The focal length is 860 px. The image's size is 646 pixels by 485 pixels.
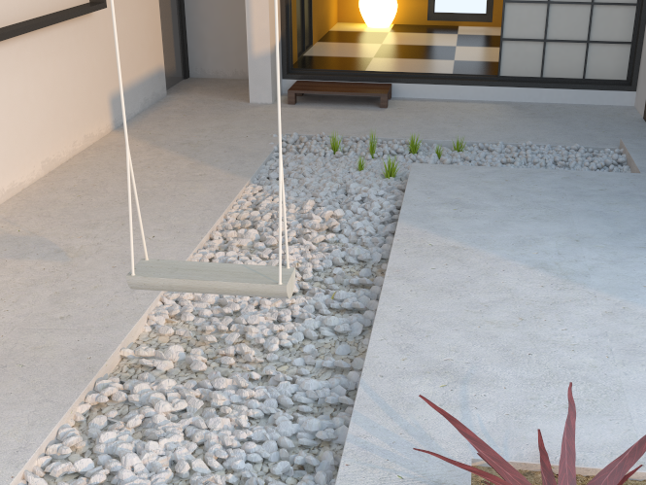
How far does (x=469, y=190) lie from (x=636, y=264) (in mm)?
1049

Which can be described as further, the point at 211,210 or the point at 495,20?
the point at 495,20

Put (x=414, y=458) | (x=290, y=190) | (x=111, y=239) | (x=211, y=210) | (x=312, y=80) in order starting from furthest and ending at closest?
(x=312, y=80) > (x=290, y=190) > (x=211, y=210) > (x=111, y=239) > (x=414, y=458)

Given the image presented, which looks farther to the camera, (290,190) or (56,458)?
(290,190)

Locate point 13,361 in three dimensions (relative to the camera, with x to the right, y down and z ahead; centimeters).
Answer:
(-99, 38, 278)

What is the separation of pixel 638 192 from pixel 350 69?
3038mm

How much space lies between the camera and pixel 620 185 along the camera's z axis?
166 inches

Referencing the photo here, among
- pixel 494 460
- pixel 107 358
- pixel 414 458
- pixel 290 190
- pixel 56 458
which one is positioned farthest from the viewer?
pixel 290 190

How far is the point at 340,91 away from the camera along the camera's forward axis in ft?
19.8

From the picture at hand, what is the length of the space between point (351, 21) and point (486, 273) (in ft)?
20.4

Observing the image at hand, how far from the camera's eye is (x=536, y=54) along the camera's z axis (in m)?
6.17

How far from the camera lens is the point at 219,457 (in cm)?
234

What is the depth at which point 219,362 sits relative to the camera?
2.87m

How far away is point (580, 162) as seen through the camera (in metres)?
4.79

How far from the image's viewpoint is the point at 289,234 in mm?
3860

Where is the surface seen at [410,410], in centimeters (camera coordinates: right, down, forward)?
(25, 47, 238)

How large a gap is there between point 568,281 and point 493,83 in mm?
3296

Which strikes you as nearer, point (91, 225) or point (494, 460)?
point (494, 460)

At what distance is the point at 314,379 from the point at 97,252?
1383 millimetres

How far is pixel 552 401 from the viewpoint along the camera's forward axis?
240 centimetres

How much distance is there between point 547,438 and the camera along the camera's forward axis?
2238 millimetres

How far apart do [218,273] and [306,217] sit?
1610mm

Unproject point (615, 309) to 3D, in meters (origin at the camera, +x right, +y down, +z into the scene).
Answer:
(1.02, 0.23, 2.95)
